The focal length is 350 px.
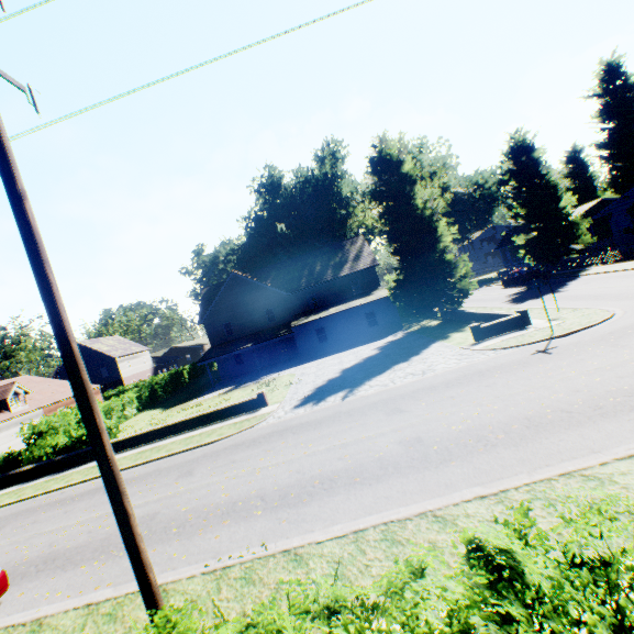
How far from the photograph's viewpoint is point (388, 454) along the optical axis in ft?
31.4

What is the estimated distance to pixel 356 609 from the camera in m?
3.17

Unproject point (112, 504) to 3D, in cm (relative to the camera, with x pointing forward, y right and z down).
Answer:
(438, -260, 239)

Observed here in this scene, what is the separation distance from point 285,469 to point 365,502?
3589mm

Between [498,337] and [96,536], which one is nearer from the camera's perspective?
[96,536]

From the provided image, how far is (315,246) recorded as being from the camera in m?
47.5

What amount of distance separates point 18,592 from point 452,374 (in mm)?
15064

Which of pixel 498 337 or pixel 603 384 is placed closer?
pixel 603 384

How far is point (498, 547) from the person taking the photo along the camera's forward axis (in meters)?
3.31

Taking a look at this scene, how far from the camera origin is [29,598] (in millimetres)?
7996

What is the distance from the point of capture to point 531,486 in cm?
646

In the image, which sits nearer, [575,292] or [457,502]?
[457,502]

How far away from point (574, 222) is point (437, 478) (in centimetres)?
3923

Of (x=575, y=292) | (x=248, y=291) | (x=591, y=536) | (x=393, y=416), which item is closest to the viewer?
(x=591, y=536)

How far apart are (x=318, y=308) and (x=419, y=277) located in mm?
12998

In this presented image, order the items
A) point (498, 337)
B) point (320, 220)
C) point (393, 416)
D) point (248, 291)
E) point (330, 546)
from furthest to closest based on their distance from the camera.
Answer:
point (320, 220), point (248, 291), point (498, 337), point (393, 416), point (330, 546)

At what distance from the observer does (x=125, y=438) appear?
19575mm

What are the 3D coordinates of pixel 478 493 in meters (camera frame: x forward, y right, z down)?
(6.69, 3.02, 3.31)

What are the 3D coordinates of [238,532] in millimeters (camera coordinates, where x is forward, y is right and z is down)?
(8054, -1806, 4970)

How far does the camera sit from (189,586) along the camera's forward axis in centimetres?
656

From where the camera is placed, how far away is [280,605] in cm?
547

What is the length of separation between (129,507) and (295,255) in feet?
149

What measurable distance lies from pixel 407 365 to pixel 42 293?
1692cm
